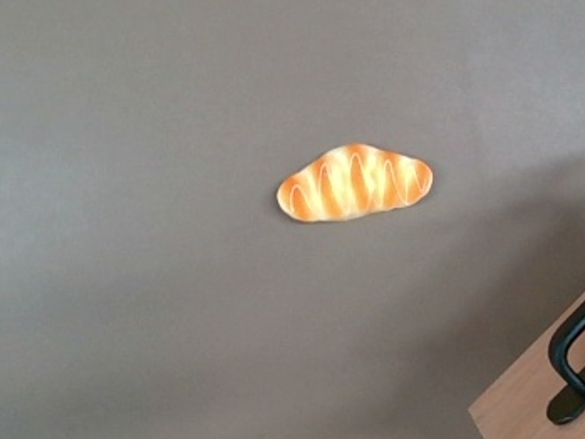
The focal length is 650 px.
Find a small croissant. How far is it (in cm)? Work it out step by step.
Pixel: (352, 181)
Edges: (276, 198), (428, 165)
Apparent size = √((428 − 276)² + (198 − 165)²) = 156 px
Real size ≈ 13.8 cm
Depth = focal length × real size ÷ apparent size = 650 × 13.8 ÷ 156 = 57.5 cm
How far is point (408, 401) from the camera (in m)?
0.614
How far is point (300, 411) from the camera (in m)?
0.609
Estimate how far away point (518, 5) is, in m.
0.577
